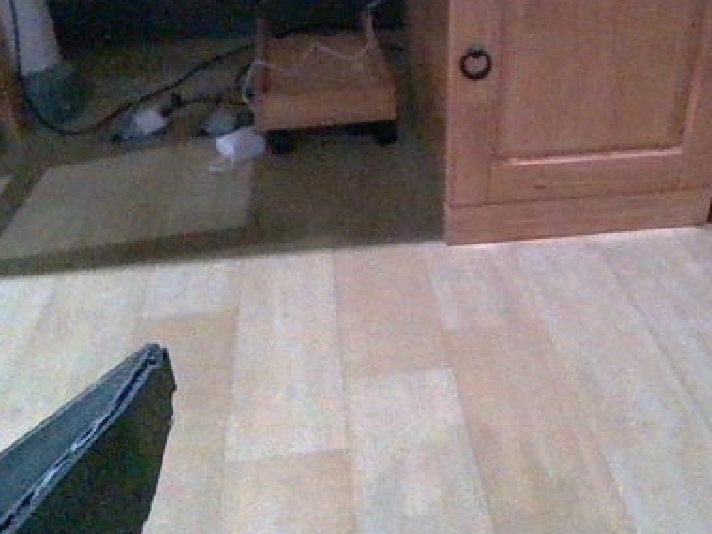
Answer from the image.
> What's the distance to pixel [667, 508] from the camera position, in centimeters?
70.8 cm
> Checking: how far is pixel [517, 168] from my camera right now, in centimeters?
103.6 cm
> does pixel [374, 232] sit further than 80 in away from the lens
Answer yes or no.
no
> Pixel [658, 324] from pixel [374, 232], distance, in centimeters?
42.6 cm
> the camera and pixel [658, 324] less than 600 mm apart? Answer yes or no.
no
